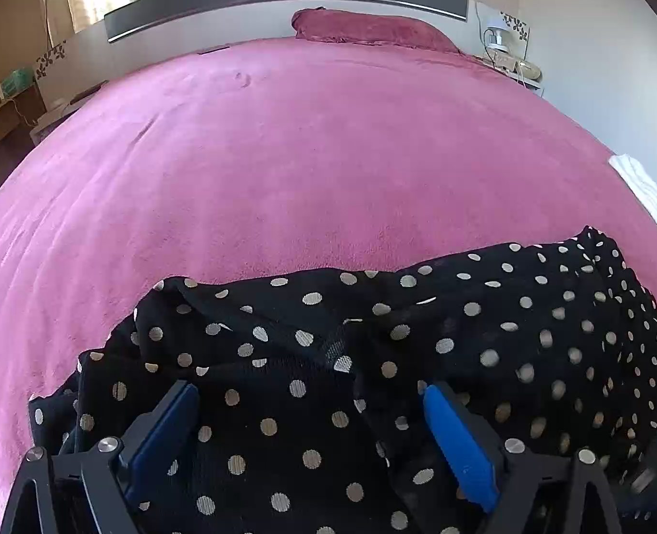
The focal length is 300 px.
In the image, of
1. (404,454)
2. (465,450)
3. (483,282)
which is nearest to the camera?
(465,450)

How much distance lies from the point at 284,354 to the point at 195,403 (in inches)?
1.67

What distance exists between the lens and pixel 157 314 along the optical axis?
0.395 feet

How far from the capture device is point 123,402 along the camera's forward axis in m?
0.088

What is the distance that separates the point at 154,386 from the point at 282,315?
65 millimetres

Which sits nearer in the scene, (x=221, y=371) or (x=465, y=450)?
(x=465, y=450)

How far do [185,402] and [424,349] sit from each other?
9.7 cm

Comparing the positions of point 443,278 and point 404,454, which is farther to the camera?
point 443,278

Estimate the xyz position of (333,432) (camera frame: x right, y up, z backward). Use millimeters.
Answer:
(2, -62, -99)

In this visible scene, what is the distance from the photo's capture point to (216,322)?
0.126 metres

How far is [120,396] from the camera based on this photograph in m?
0.089

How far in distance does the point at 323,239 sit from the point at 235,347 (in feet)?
0.278

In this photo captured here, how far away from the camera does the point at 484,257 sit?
0.152 m

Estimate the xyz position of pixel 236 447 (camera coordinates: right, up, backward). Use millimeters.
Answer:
(-34, -67, -90)

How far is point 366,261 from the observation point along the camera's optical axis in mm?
168

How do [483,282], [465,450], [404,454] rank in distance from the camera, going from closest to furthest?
[465,450] < [404,454] < [483,282]

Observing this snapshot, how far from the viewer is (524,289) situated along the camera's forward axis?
131mm

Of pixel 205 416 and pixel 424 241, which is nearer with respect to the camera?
pixel 205 416

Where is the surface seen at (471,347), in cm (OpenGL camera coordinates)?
(6.1, -3.3, -11.2)

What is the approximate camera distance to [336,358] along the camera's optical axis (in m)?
0.111

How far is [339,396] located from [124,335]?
106 mm

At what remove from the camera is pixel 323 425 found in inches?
3.93

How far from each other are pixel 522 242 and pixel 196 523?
254 mm
